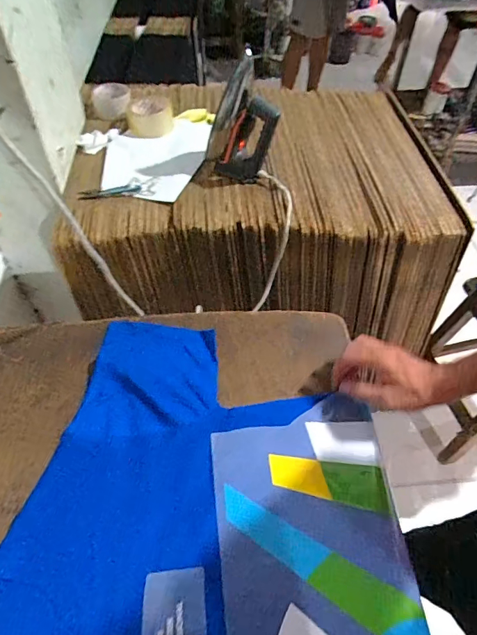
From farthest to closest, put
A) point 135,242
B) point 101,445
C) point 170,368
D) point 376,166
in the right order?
1. point 376,166
2. point 135,242
3. point 170,368
4. point 101,445

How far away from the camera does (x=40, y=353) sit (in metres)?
0.621

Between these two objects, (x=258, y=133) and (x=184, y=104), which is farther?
(x=184, y=104)

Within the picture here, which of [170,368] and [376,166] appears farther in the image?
[376,166]

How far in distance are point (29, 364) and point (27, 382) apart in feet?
0.098

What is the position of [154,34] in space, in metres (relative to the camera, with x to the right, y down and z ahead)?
(-0.407, -1.365, 1.970)

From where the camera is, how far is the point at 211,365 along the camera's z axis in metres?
0.597

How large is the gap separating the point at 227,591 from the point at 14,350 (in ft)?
1.473

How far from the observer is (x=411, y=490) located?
123.6cm

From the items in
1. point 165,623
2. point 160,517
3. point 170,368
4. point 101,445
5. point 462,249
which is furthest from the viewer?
point 462,249

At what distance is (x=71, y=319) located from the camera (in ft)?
3.452

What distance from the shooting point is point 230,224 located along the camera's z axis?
0.763 meters

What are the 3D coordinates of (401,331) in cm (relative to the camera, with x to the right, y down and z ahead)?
(40.5, 3.5, 101.7)

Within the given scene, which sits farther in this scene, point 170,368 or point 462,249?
point 462,249

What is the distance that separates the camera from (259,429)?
21.32 inches

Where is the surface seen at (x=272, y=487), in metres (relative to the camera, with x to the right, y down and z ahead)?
(0.042, 0.207, 0.497)

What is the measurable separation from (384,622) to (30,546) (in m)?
0.389

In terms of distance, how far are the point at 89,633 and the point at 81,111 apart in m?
0.988

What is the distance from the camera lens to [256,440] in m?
0.532

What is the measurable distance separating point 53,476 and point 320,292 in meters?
0.631

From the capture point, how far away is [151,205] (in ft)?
2.548

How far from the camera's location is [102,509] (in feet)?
1.586

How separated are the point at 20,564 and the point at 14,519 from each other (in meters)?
0.053
